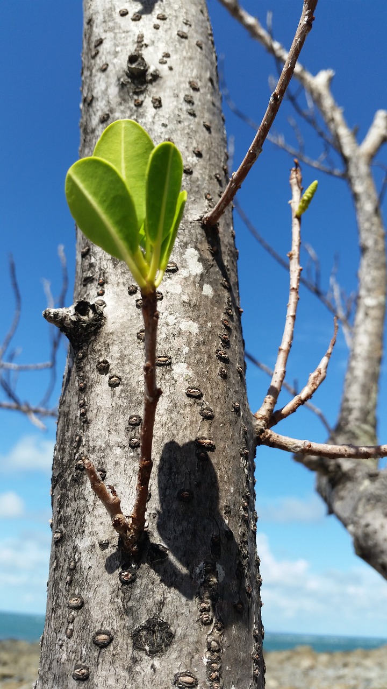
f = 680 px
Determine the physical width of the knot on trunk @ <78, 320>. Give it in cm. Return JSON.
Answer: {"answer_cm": 2.4}
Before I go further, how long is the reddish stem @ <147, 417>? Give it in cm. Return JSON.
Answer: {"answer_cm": 10.1}
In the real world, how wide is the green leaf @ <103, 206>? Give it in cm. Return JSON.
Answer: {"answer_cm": 2.3}
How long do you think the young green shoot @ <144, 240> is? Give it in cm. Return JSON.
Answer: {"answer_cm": 17.2}
